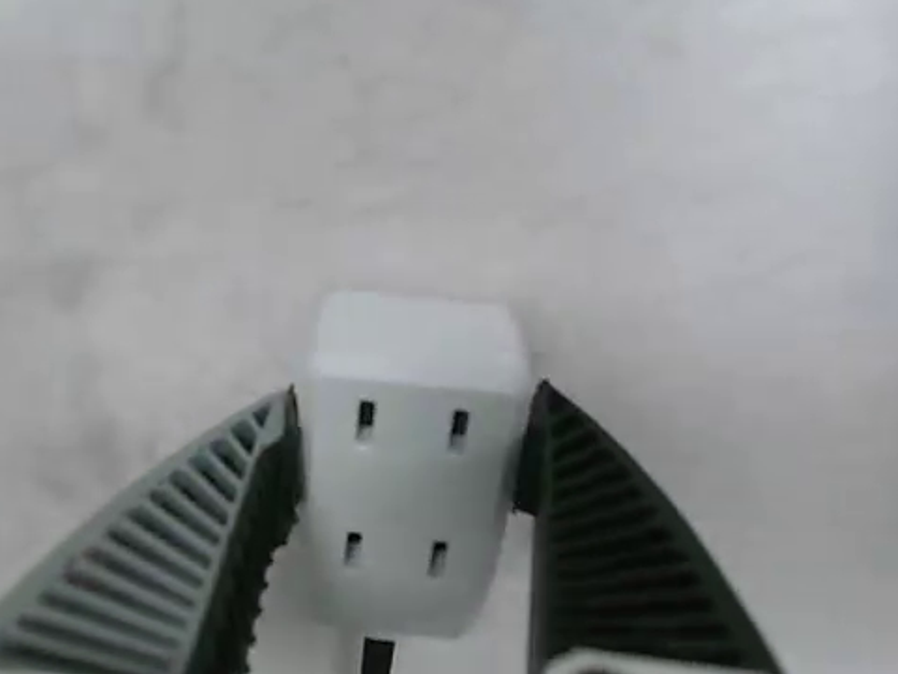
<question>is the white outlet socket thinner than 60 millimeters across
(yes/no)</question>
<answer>Yes.</answer>
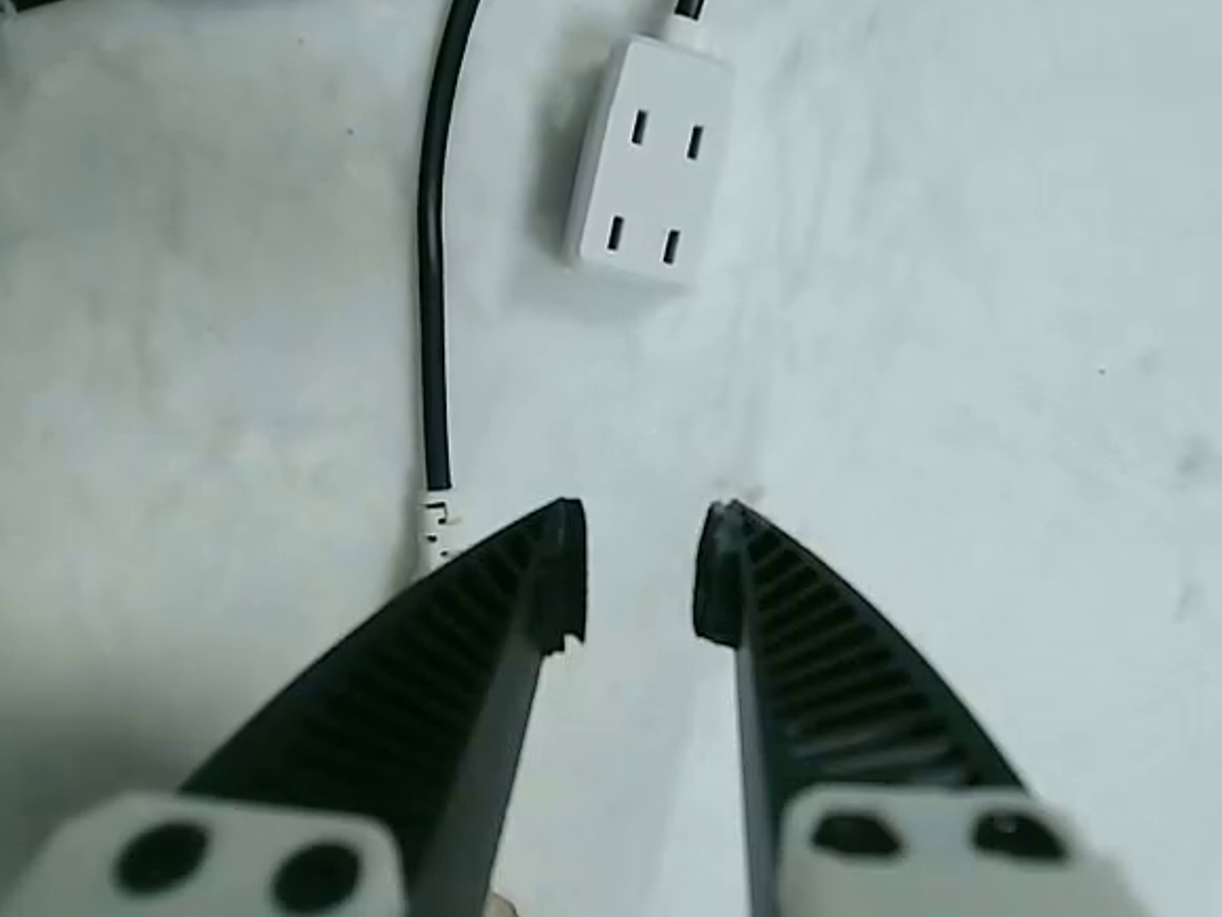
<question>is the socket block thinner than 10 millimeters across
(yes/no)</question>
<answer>No.</answer>
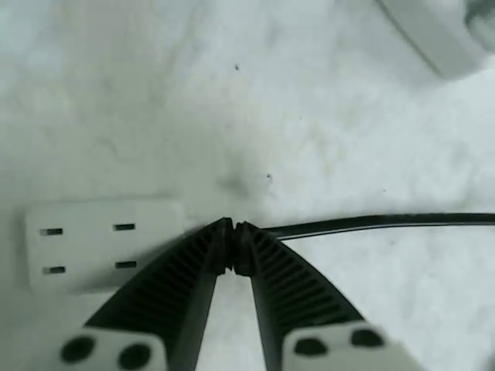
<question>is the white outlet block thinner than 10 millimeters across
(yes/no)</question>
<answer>No.</answer>
